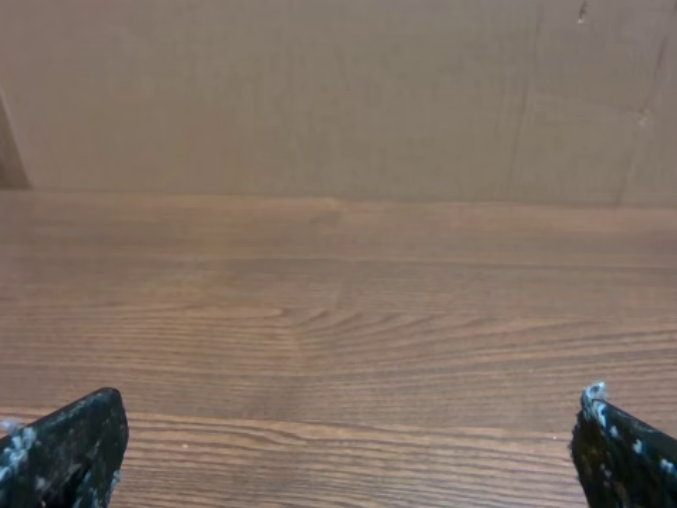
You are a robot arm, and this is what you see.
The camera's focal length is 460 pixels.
What distance separates the surface at [453, 349] from the surface at [239, 490]?
Options: 5 in | 7 in
7 in
need distance the surface at [270, 222] to the surface at [545, 244]
Options: 13 in | 6 in
13 in
I want to know how far the surface at [551, 312] is from the camera.
Options: 8 in | 4 in | 2 in | 16 in
16 in
Which one's further back, the surface at [239, 490] or the surface at [453, 349]?
Options: the surface at [453, 349] | the surface at [239, 490]
the surface at [453, 349]
How far off is the surface at [670, 161] from whoever took this picture?
Options: 12 in | 82 in | 43 in | 22 in
22 in
For this image, determine the depth of the surface at [270, 222].
Options: 10 in | 22 in
22 in
how far away is the surface at [541, 94] from the camera in this shot
Options: 75 in | 40 in | 21 in
21 in
